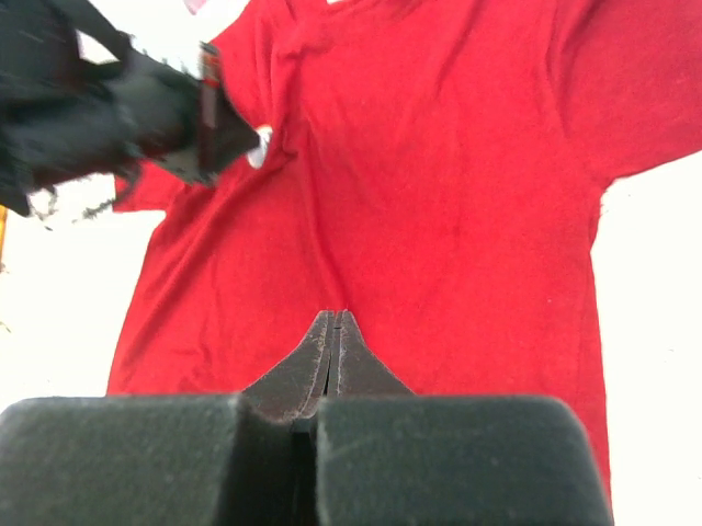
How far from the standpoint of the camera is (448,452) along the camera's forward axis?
31mm

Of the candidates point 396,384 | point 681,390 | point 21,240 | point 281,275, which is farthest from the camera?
point 21,240

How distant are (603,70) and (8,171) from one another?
42.6cm

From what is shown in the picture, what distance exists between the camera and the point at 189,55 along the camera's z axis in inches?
10.84

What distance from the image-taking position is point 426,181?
384 millimetres

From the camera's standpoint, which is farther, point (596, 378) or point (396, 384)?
point (596, 378)

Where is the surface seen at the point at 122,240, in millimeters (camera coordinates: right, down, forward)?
(-268, -29, 496)

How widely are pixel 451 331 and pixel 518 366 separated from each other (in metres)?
0.06

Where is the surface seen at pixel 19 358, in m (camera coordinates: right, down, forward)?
(-0.410, 0.115, 0.520)

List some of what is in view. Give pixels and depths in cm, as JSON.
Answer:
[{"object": "shirt", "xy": [440, 208], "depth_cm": 37.6}]

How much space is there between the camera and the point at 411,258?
1.236 ft

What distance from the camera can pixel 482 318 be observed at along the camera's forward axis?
35.0 centimetres

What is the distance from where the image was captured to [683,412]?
298 mm

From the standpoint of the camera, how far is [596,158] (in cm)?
34.2

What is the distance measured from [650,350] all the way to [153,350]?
1.488ft

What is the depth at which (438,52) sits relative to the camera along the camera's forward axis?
401 mm

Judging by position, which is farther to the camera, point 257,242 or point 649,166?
point 257,242

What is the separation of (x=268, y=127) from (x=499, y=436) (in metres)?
0.46
